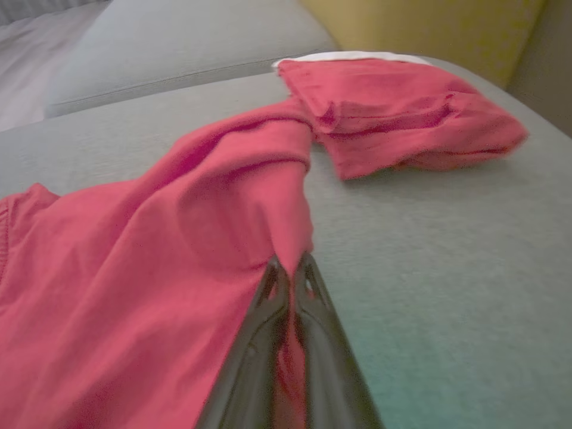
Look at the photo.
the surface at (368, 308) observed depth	156 mm.
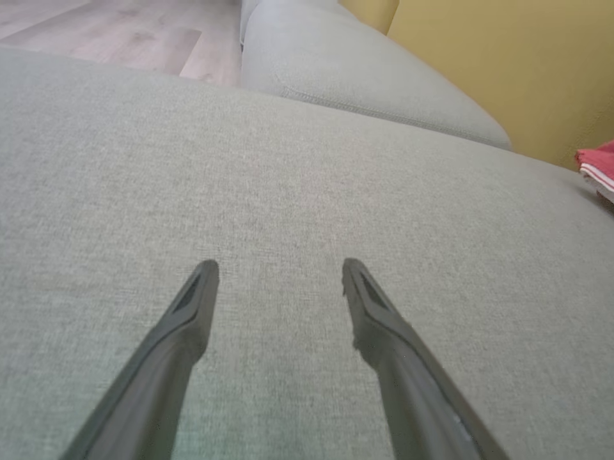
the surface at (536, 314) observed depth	204 mm.
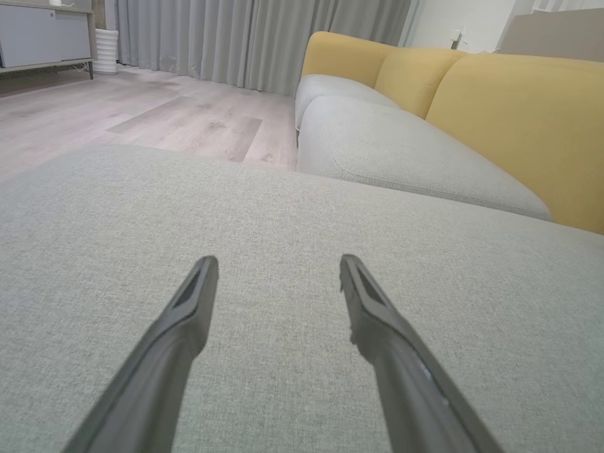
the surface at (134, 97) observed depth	2203 mm.
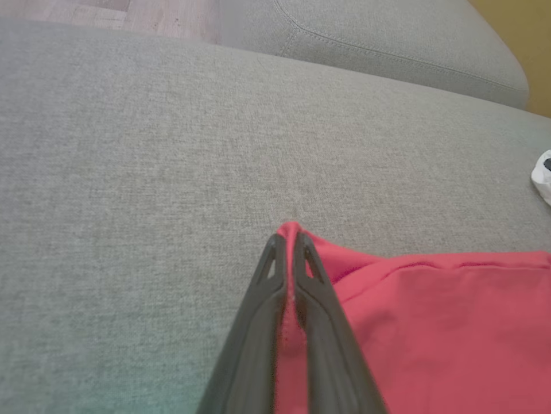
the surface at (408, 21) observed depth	443 mm.
